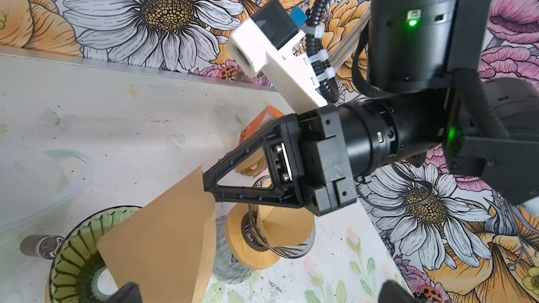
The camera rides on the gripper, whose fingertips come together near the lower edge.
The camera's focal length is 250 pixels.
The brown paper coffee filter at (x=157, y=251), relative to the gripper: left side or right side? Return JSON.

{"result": "left"}

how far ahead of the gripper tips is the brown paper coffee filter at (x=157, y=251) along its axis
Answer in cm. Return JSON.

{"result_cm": 7.5}

